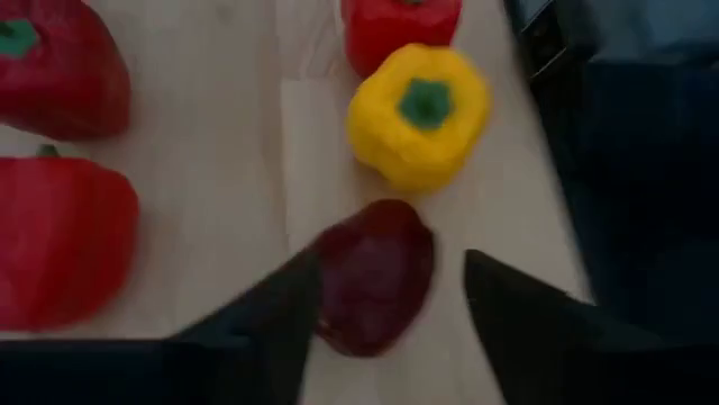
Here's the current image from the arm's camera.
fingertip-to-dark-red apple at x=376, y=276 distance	54 millimeters
